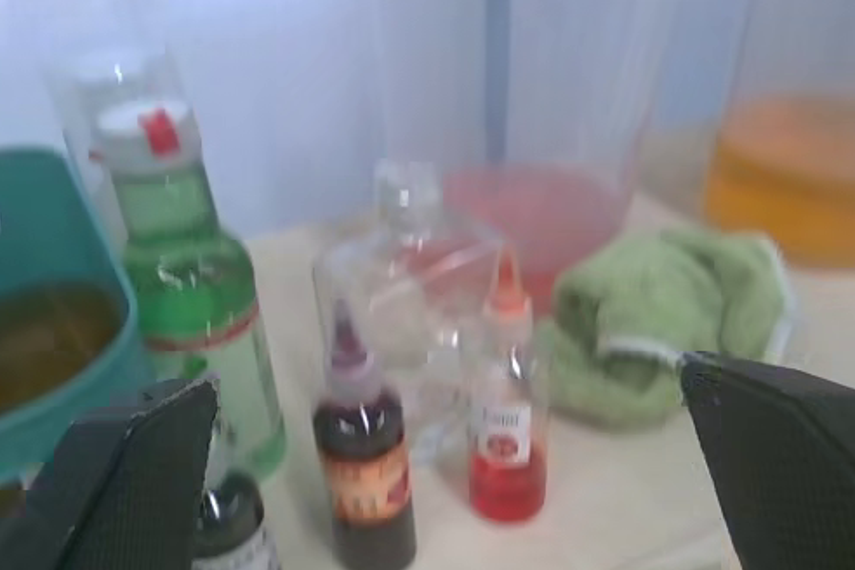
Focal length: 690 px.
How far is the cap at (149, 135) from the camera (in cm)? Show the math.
Real size ≈ 4.0 cm
Edge pixels: (94, 145), (197, 128)
Size in pixels = √((197 − 94)² + (145 − 128)²) = 104 px
Distance from the camera = focal length × real size / size in pixels = 690 × 4.0 / 104 = 26.5 cm
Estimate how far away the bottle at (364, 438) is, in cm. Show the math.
Real size ≈ 3.5 cm
Edge pixels: (317, 444), (403, 434)
Size in pixels = √((403 − 317)² + (444 − 434)²) = 87 px
Distance from the camera = focal length × real size / size in pixels = 690 × 3.5 / 87 = 27.8 cm
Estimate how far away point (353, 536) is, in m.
0.295
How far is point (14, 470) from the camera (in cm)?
19.8
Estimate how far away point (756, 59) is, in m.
0.448
